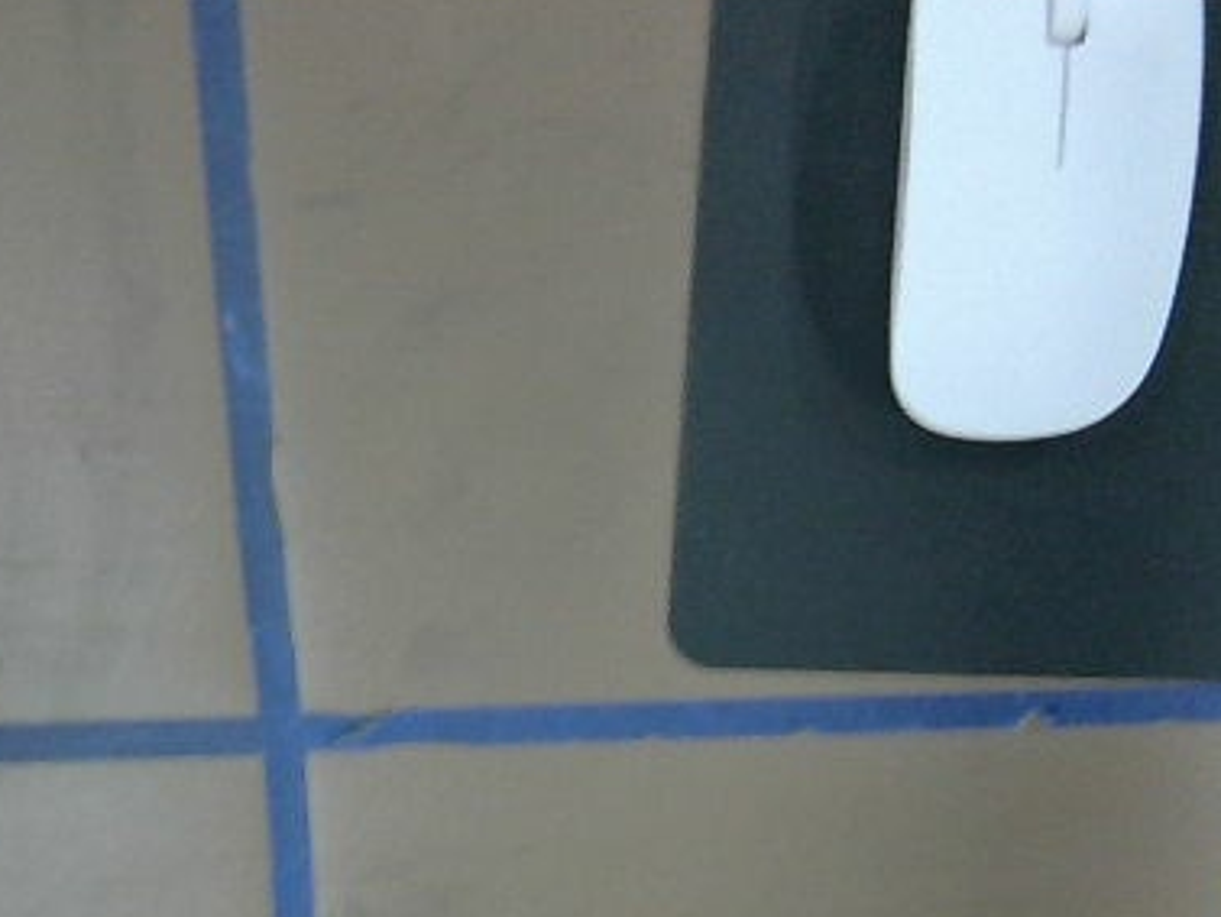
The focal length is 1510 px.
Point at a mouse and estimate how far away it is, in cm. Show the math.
Pixel: (1044, 144)
Opposite edges: (903, 144), (1197, 162)
Span in pixels = √((1197 - 903)² + (162 - 144)²) = 295 px
Physical span ≈ 5.9 cm
Depth = focal length · physical span / span in pixels = 1510 · 5.9 / 295 = 30.2 cm
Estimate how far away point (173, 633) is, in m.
0.339
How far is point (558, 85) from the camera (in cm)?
30.6
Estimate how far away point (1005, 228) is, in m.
0.298
